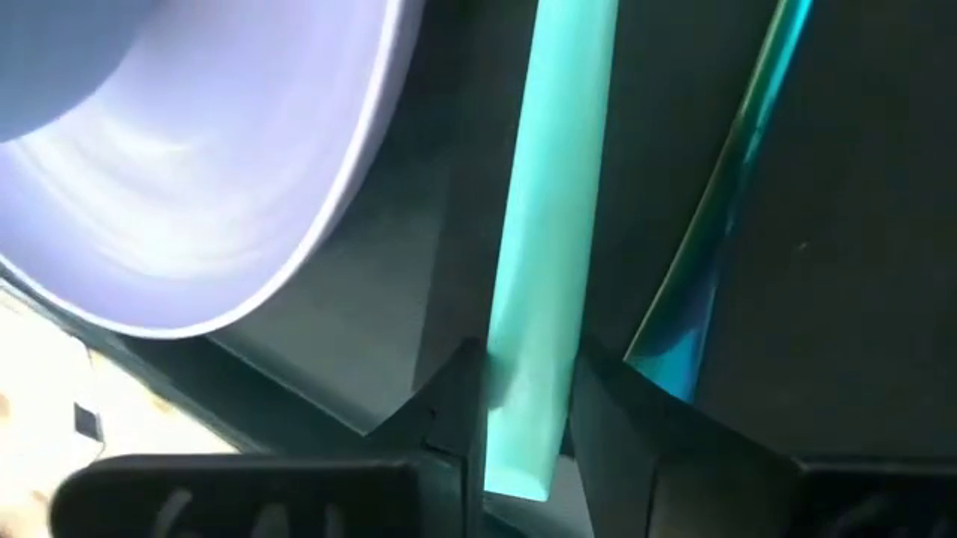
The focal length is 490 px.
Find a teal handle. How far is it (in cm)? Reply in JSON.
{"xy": [557, 166], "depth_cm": 9.3}
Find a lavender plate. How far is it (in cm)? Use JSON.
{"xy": [177, 192], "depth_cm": 16.7}
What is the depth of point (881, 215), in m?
0.087
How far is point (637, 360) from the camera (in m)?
0.119
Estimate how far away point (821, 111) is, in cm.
8.7
